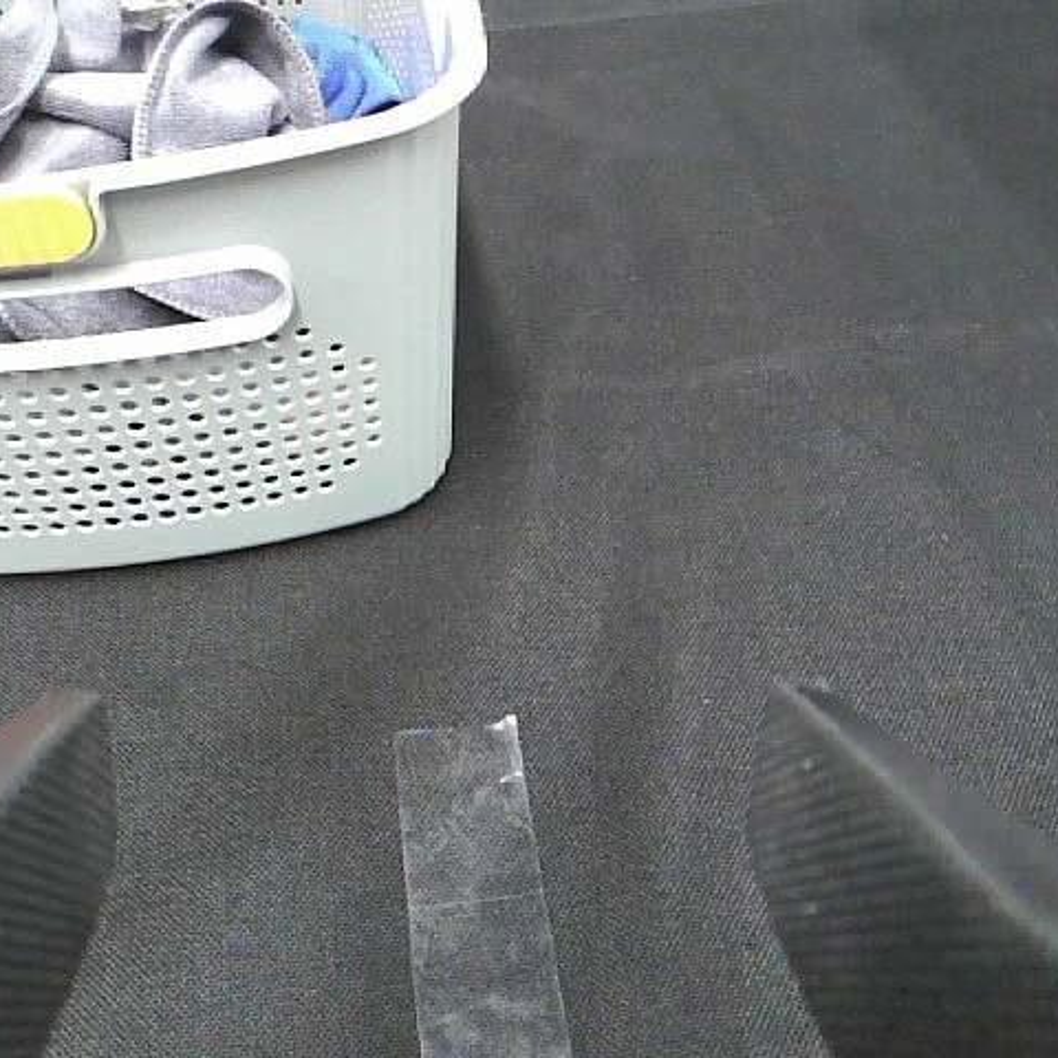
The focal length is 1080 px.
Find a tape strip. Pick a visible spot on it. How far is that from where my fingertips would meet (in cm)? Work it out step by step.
Where the fingertips would meet: pixel (429, 766), depth ≈ 12.1 cm
Tape strip: pixel (481, 931), depth ≈ 34.6 cm
Forward = object depth - fingertip depth = 34.6 - 12.1 = 22.5 cm
Right of the fingertips ≈ 1.6 cm
Down from the fingertips ≈ 11.1 cm
Straight-line distance = √(forward² + right² + down²) = √(22.5² + 1.6² + 11.1²) = 25.1 cm
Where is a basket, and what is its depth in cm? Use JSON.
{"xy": [289, 419], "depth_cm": 38.5}
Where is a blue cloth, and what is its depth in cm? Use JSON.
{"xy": [358, 82], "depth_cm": 53.9}
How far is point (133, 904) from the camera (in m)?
0.35
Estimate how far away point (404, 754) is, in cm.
38.4
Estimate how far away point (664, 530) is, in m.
0.45
